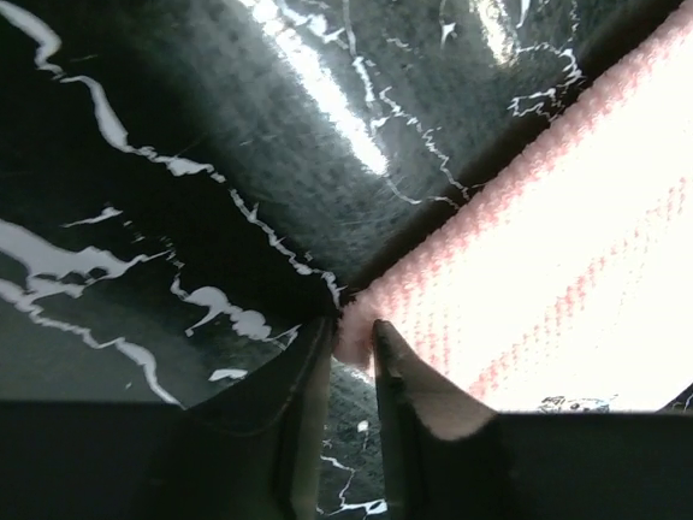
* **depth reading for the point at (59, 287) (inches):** 4
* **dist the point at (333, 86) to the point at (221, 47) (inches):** 1
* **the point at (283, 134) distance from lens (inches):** 5
